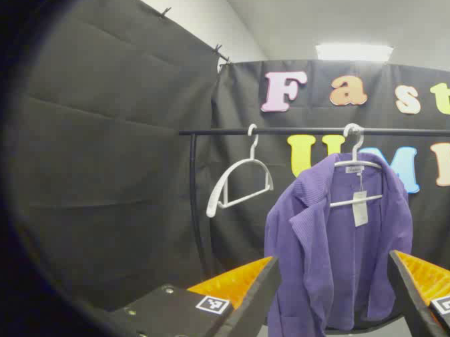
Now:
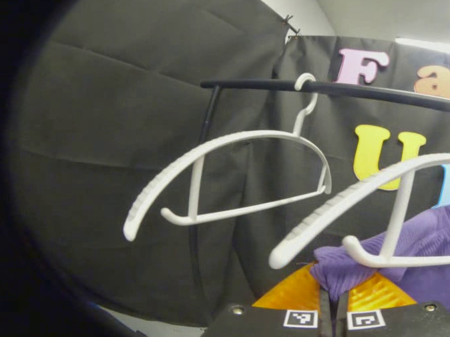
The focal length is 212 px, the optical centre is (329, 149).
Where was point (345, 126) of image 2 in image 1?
[279, 139]
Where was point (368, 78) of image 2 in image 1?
[292, 96]
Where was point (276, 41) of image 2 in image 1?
[211, 72]
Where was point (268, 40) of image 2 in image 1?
[204, 73]
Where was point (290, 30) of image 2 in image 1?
[220, 58]
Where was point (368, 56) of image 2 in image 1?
[289, 76]
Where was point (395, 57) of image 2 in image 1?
[312, 73]
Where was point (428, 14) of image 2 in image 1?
[344, 20]
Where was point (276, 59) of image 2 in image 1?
[212, 89]
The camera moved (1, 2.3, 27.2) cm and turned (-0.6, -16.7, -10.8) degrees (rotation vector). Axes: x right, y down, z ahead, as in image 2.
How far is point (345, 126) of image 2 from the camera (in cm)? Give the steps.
Same point in image 1: (279, 139)
Lens distortion: small
With the camera's turn undone = (279, 139) rotated by (0.6, 16.7, 10.8) degrees = (344, 134)
Parallax in y = 134 - 126 = 8 px, too small to triangulate
Depth by eye: about 103.0 cm
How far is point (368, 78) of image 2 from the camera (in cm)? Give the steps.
Same point in image 1: (292, 96)
Lens distortion: too large to triangulate
Depth by eye: about 107.0 cm
